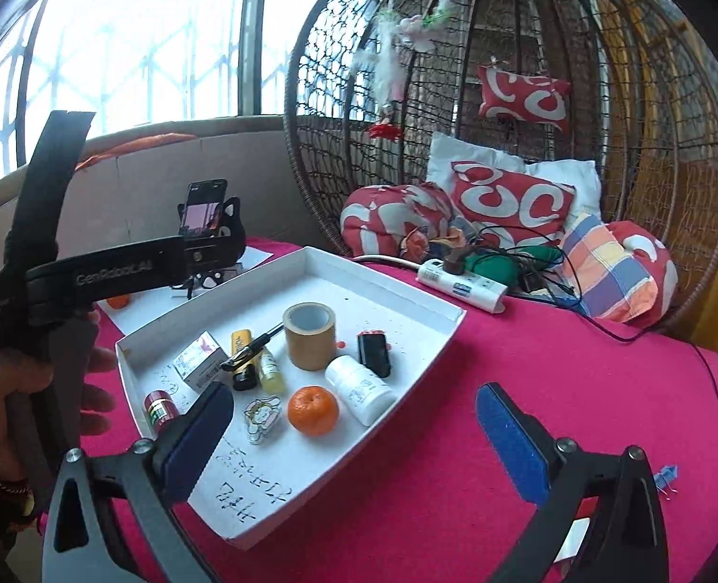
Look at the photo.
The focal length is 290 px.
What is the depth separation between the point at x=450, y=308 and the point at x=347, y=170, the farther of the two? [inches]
14.1 in
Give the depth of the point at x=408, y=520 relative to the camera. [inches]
6.0 in
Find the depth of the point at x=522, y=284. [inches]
19.6 in
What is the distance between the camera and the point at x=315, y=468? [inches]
7.4 in
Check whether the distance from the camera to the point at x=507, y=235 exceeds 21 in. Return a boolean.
true
